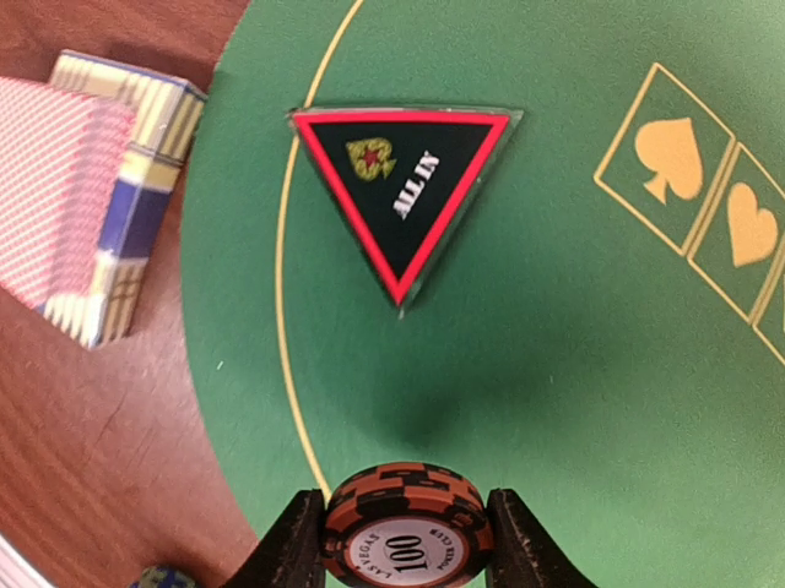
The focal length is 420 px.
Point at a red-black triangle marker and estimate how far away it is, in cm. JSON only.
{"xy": [401, 170], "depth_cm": 10.9}
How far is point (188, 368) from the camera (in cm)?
13.0
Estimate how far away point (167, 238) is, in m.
0.126
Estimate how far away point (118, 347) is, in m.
0.130
